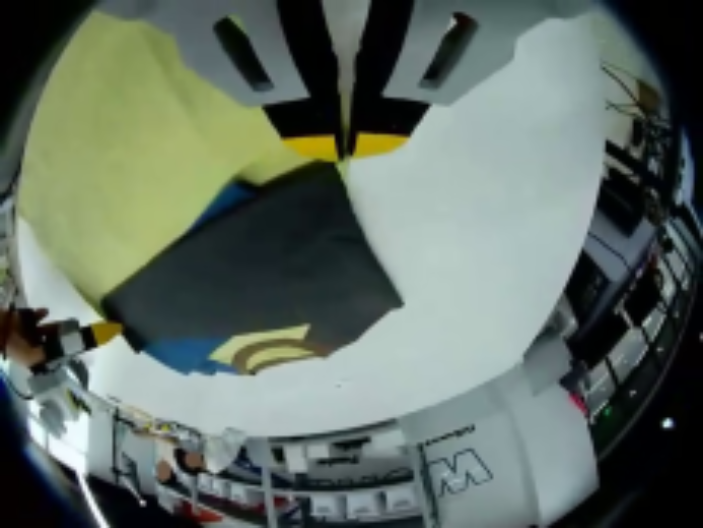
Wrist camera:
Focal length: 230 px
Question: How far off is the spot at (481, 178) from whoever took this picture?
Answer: 14.4 cm, roughly.

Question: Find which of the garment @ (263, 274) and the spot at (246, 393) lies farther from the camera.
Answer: My answer is the spot at (246, 393).

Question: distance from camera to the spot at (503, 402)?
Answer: It's about 157.1 cm away.

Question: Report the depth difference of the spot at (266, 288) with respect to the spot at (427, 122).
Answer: The gap is 6.2 cm.

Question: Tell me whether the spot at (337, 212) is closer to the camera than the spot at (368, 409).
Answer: Yes

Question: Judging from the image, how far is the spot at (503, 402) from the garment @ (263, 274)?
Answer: Best guess: 250.9 cm.

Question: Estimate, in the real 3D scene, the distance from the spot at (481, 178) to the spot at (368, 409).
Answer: Just about 62.5 cm.

